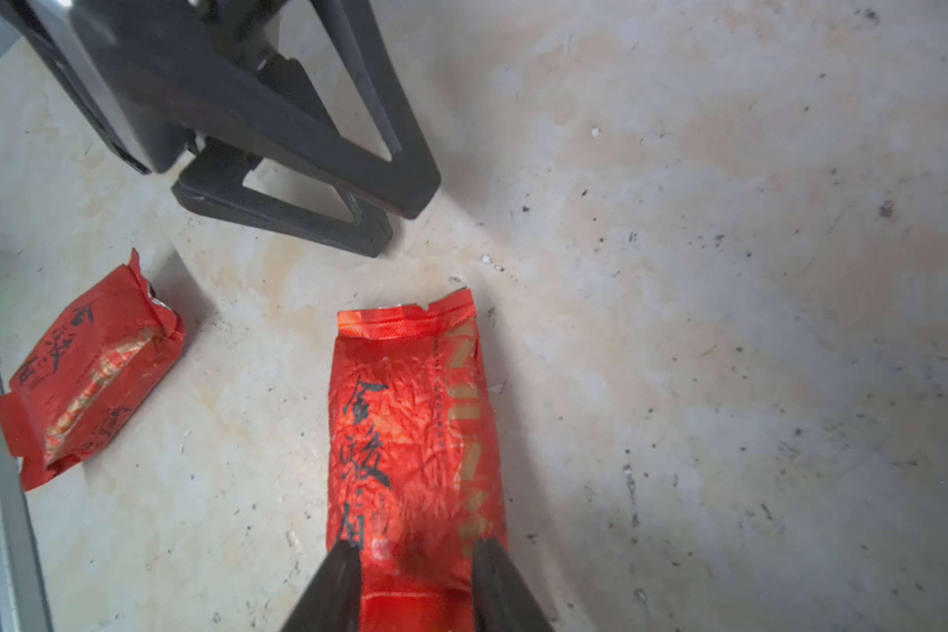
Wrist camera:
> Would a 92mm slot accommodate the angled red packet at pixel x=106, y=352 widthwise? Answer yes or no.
Yes.
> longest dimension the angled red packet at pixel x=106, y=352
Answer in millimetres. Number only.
89
